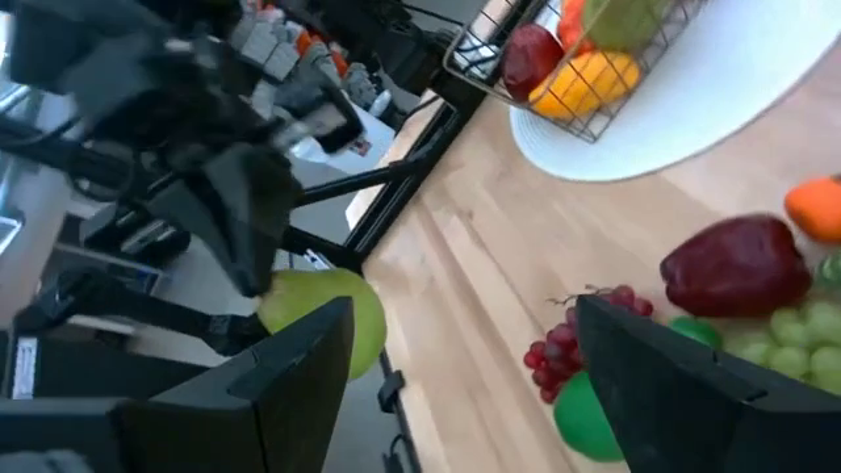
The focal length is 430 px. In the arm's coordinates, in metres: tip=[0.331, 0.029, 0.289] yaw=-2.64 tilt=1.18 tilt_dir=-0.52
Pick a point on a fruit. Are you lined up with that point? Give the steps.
Fruit: at (582, 422)
Going straight down, the gripper lands at: (812, 422)
Offset right in the picture ~ -0.121 m
Offset up in the picture ~ 0.007 m
Picture right, in the arm's axes = (cos(yaw), sin(yaw)) = (cos(-2.64), sin(-2.64)) = (-0.877, -0.481)
Picture up, in the arm's axes = (-sin(yaw), cos(yaw)) = (0.481, -0.877)
Move = offset right * picture right + offset up * picture up = -0.121 * (-0.877, -0.481) + 0.007 * (0.481, -0.877) = (0.109, 0.052) m
New position = tip + move = (0.331, 0.029) + (0.109, 0.052) = (0.440, 0.081) m
Distance to move = sqrt(0.109**2 + 0.052**2) = 0.121 m
Lined up (within 0.02 m)? 0.121 >= 0.02, so no
